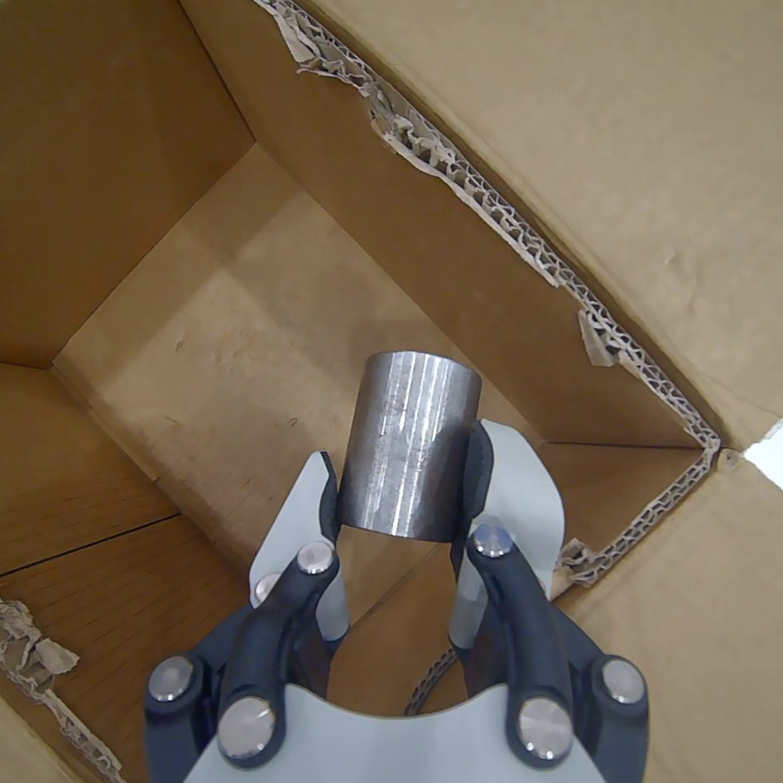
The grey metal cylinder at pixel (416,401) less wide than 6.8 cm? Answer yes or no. yes
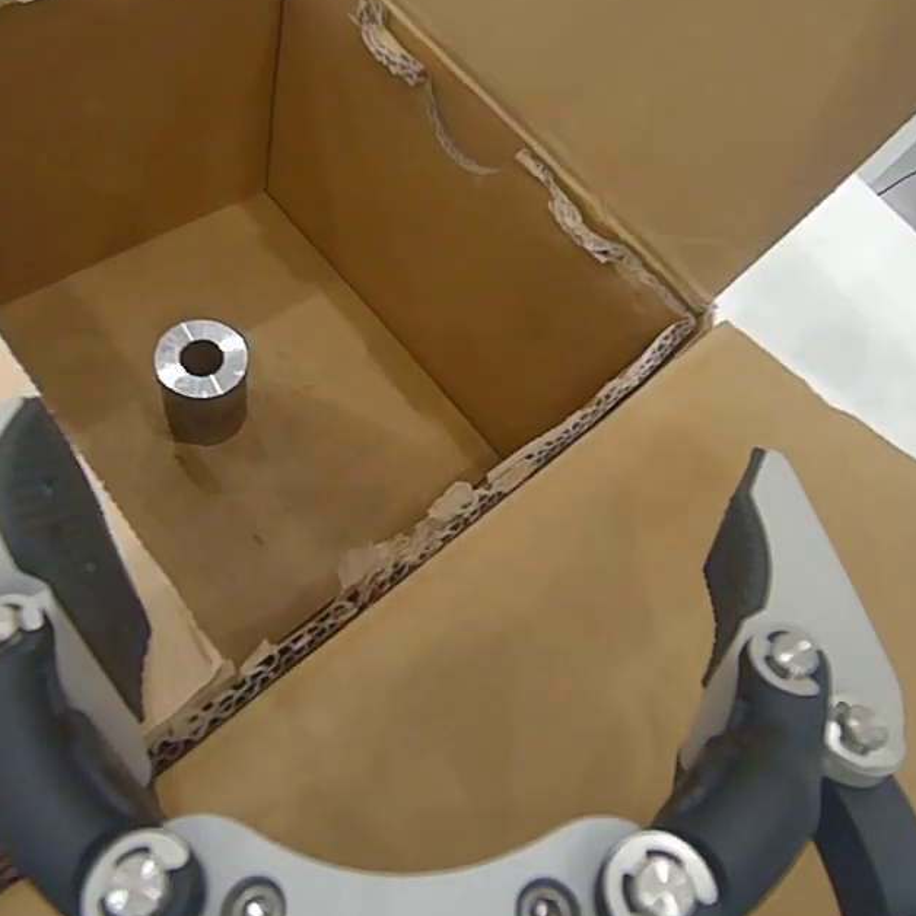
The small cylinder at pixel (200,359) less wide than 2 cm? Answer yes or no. no
